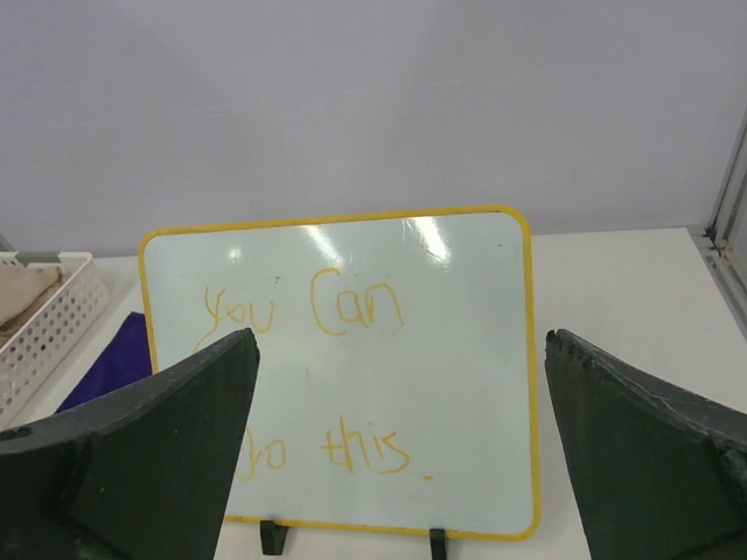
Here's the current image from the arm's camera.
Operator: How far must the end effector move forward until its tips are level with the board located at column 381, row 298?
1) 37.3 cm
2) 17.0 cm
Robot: 2
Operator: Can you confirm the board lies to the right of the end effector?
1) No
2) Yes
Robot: 1
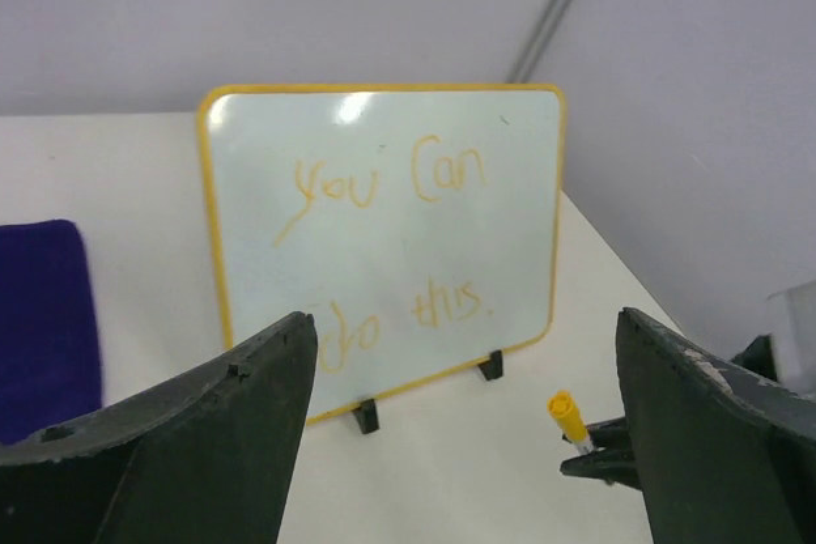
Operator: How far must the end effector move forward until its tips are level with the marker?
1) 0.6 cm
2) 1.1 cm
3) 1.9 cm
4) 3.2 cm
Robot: 4
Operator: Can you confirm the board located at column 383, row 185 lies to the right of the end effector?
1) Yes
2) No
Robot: 2
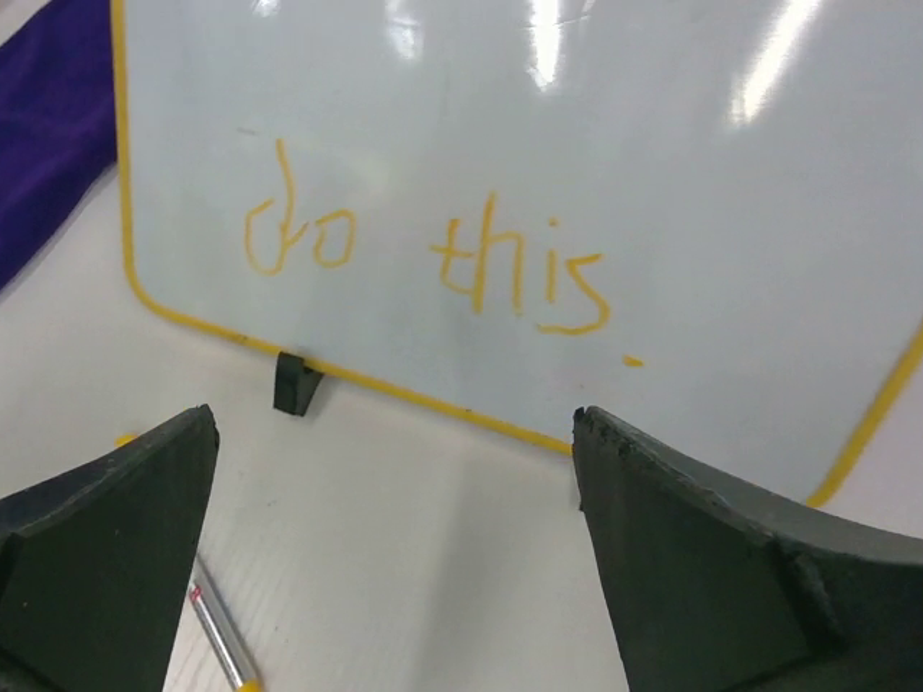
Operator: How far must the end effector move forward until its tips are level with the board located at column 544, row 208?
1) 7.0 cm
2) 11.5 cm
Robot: 2
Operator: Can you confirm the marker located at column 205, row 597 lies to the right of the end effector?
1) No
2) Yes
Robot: 1
